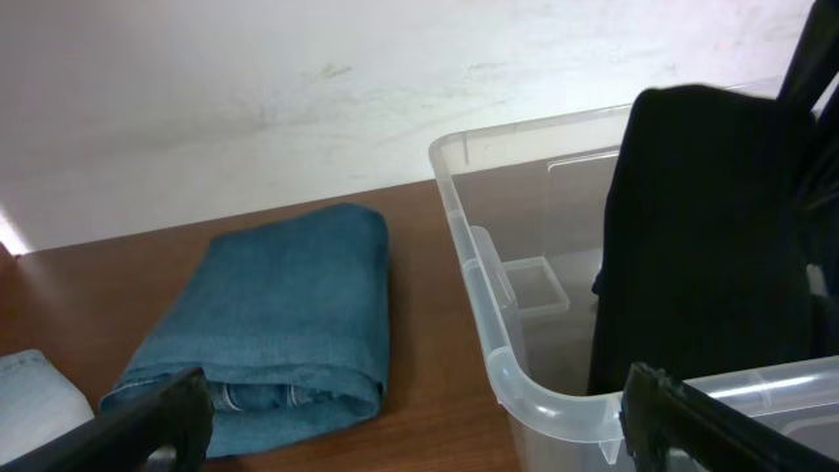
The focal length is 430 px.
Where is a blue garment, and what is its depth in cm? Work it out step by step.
Location: (275, 321)
Endpoints: (124, 374), (386, 305)
Apparent size = sqrt((386 - 124)**2 + (374 - 305)**2) = 271 px
True size ~ 19.1 cm
Distance from the camera = focal length * true size / apparent size = 430 * 19.1 / 271 = 30.3 cm
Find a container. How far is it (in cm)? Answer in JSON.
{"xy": [522, 172], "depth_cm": 36.9}
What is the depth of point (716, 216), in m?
0.192
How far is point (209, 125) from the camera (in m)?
0.570
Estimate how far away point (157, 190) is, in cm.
61.0
